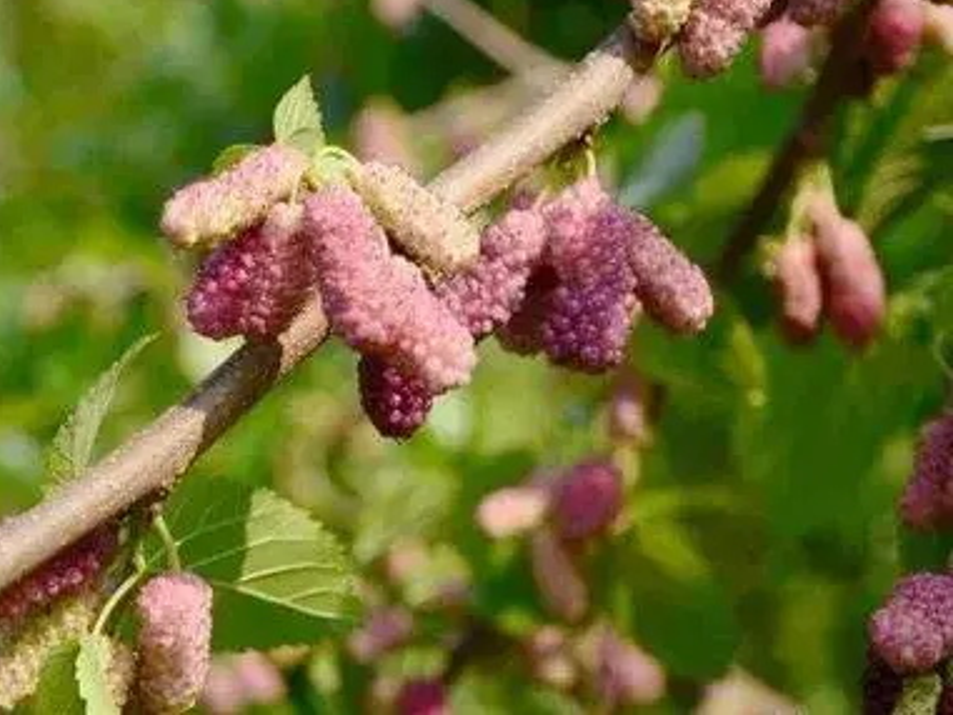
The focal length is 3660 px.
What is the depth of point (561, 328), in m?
0.46
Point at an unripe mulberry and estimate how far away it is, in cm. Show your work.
Position in the image: (383, 296)
Endpoints: (308, 198), (453, 386)
Apparent size = √((453 - 308)² + (386 - 198)²) = 237 px
Actual size ≈ 2.8 cm
Distance from the camera = focal length × actual size / apparent size = 3660 × 2.8 / 237 = 43.2 cm
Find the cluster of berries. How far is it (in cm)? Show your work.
Position in the image: (829, 273)
Endpoints: (806, 188), (846, 343)
Apparent size = √((846 - 806)² + (343 - 188)²) = 160 px
Actual size ≈ 2.5 cm
Distance from the camera = focal length × actual size / apparent size = 3660 × 2.5 / 160 = 57.2 cm
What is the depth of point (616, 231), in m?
0.47
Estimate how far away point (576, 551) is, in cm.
67.7
